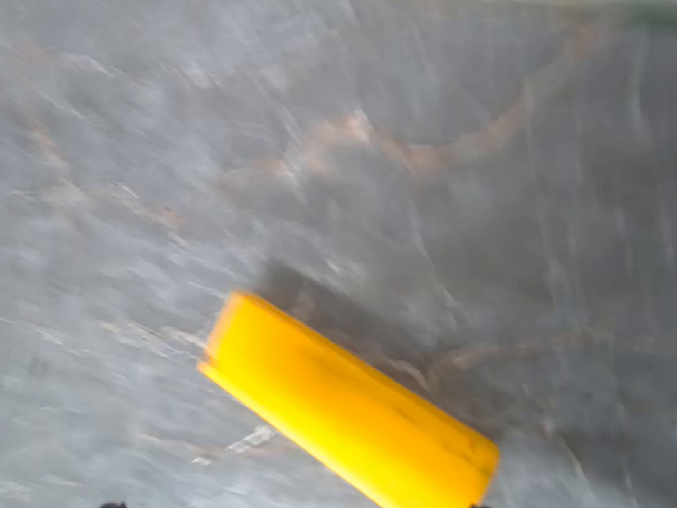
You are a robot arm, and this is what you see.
direct distance pixel [272, 107]–pixel [305, 267] (cm)	6
pixel [272, 107] depth from viewpoint (cm)	16
pixel [121, 255] depth (cm)	17
est. distance pixel [417, 111] to pixel [567, 24] (cm)	5
pixel [434, 159] distance from pixel [121, 255] (cm)	13
pixel [501, 310] distance from viewpoint (cm)	13
pixel [417, 111] range from camera (cm)	15
